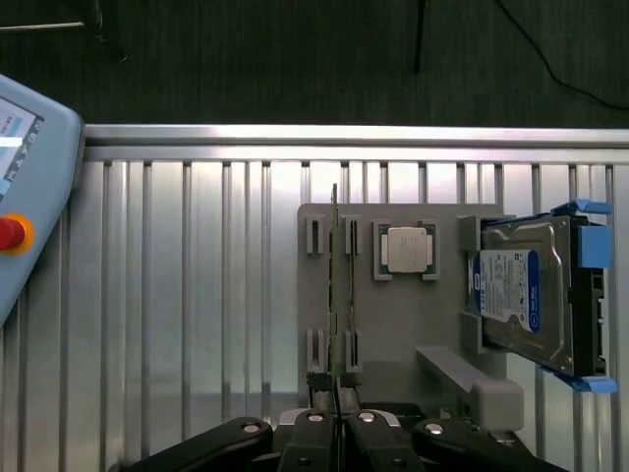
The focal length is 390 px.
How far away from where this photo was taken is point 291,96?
1232 millimetres

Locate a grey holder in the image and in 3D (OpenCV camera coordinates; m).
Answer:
(393, 325), at (0.079, 0.084, 0.381)

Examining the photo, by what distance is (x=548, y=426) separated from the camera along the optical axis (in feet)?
1.286

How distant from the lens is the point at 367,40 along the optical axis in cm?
125.7

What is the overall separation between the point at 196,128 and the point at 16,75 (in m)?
1.210

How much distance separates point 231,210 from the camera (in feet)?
1.277

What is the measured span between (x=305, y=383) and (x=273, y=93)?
3.451ft

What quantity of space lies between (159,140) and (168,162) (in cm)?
2.6

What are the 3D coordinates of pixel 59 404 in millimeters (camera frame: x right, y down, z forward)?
(-249, 161, 374)

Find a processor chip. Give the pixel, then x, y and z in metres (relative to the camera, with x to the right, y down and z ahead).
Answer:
(403, 251), at (0.086, 0.010, 0.371)

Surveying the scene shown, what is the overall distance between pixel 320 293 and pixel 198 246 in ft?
0.429

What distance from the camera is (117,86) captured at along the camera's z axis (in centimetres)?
120.6

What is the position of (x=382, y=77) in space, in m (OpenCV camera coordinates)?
(0.225, -0.531, 1.253)

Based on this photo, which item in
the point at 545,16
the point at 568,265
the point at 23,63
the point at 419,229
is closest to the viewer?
the point at 568,265

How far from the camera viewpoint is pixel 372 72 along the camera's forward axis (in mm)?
1252

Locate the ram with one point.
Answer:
(334, 285)

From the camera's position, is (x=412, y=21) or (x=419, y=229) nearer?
(x=419, y=229)

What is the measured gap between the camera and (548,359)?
0.848 ft

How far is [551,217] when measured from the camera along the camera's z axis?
258 millimetres

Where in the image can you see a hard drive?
[526,296]

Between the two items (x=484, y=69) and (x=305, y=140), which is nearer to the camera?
(x=305, y=140)
